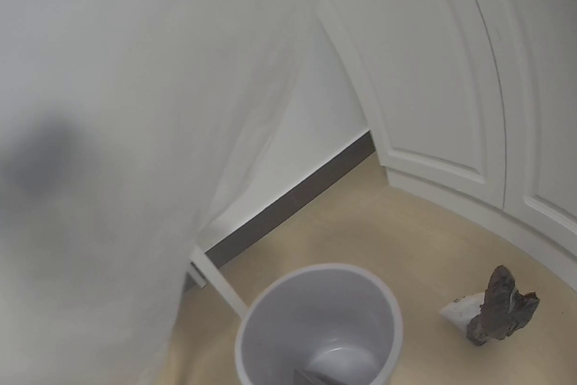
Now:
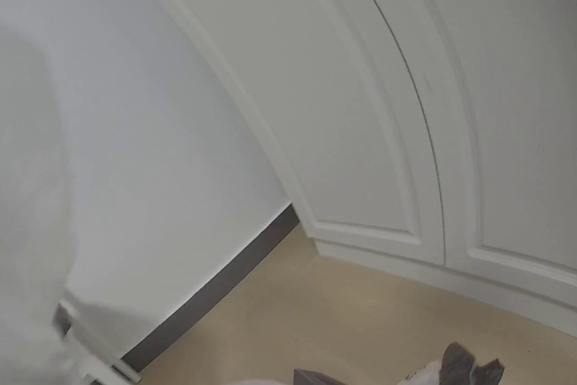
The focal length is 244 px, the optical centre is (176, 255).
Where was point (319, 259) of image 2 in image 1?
[387, 189]
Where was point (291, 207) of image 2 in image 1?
[369, 134]
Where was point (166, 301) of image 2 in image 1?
[237, 213]
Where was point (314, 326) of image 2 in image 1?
[377, 248]
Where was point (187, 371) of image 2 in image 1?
[252, 278]
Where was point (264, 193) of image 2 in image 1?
[340, 119]
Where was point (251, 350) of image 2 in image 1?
[315, 263]
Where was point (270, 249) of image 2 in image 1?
[340, 175]
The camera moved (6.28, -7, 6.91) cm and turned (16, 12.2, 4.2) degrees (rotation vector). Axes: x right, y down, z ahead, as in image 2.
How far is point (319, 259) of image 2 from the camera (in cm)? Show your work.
In image 1: (387, 189)
Lens distortion: too large to triangulate
Estimated depth ~ 72.0 cm
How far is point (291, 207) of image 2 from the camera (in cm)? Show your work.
In image 1: (369, 134)
Lens distortion: too large to triangulate
Estimated depth ~ 91.1 cm
